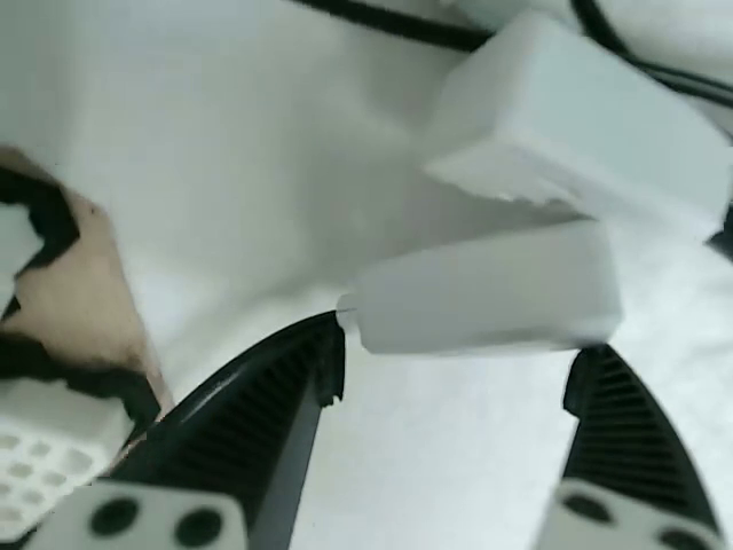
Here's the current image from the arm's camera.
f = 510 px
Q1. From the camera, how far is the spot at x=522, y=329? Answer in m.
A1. 0.103 metres

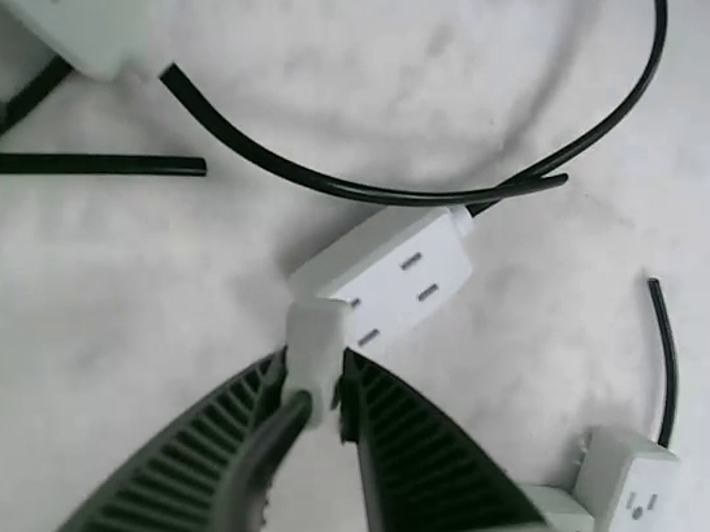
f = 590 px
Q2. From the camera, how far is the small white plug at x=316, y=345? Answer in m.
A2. 0.123 metres

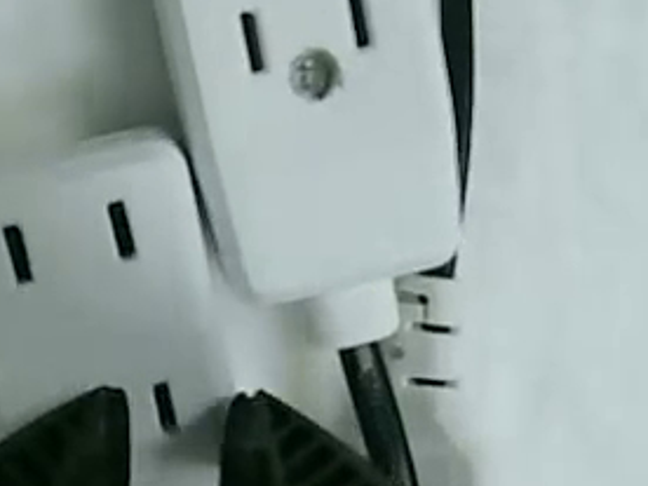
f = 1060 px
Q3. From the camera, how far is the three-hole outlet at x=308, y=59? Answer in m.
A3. 0.129 metres

